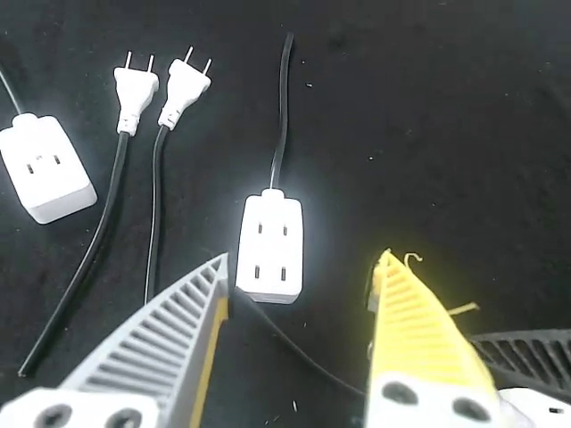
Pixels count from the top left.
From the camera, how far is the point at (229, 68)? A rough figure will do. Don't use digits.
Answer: Two hundred seventy-four millimetres.
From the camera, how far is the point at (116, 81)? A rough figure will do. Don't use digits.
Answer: Two hundred forty-nine millimetres.
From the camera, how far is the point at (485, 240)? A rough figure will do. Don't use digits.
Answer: Two hundred thirty-four millimetres.
